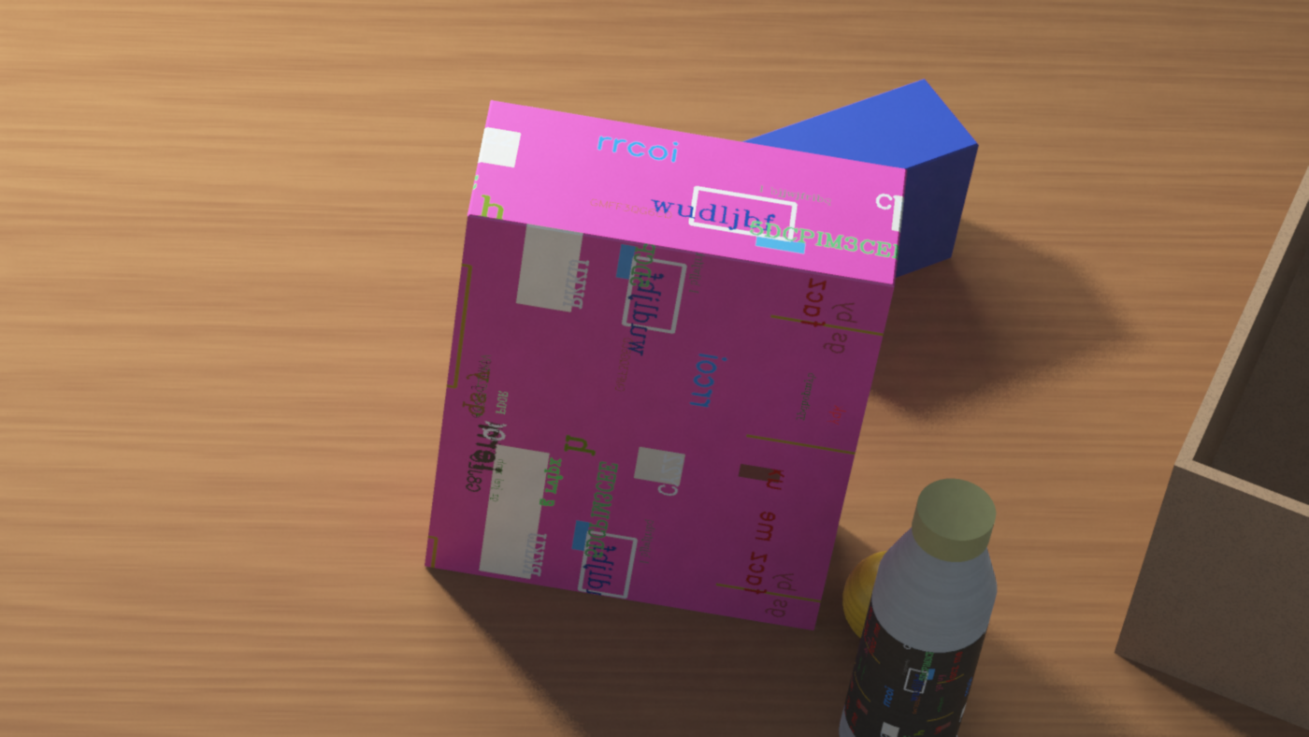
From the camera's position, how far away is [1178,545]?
5.665ft

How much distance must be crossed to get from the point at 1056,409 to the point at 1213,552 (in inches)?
6.51

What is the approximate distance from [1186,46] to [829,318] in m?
0.451

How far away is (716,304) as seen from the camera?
163.7 centimetres

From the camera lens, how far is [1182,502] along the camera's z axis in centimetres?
170.9

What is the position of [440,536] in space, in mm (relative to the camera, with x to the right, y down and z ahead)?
(-86, 67, 1757)

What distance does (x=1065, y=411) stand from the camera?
6.133 ft

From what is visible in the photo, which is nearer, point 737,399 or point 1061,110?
point 737,399

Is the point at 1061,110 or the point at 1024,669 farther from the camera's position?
the point at 1061,110

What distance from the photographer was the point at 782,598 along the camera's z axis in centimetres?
176.1

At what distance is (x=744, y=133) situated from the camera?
6.420 feet

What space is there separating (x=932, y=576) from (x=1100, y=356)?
27.6 centimetres

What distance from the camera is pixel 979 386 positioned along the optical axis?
1.873m

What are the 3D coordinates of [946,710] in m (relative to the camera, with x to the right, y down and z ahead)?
(0.113, 0.133, 1.699)

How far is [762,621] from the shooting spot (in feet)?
5.819

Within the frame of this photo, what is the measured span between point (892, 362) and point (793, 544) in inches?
6.51

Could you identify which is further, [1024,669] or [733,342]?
[1024,669]
